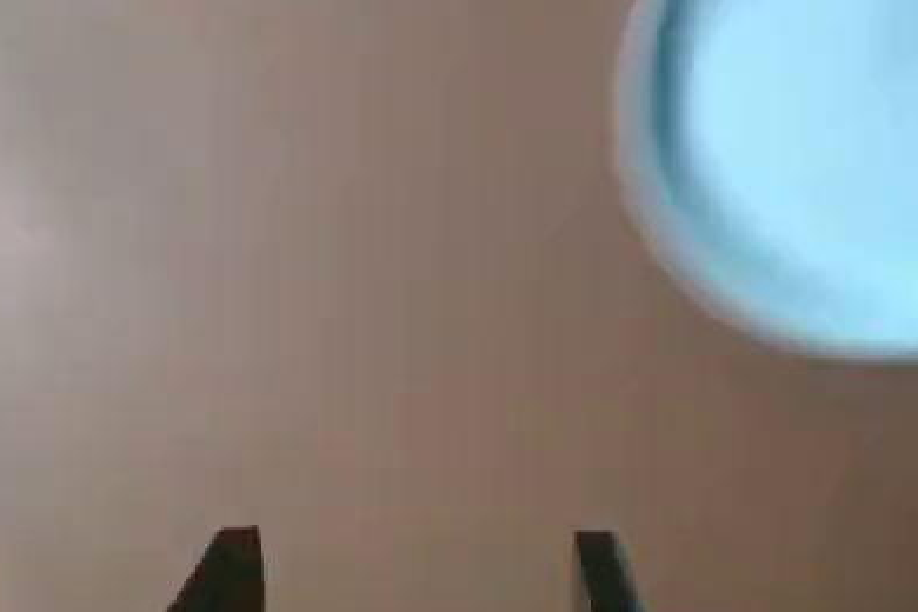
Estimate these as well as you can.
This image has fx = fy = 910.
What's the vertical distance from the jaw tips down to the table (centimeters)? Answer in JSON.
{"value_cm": 17.8}
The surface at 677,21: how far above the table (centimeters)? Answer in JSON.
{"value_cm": 0.0}
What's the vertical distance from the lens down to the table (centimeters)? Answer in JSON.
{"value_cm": 29.2}
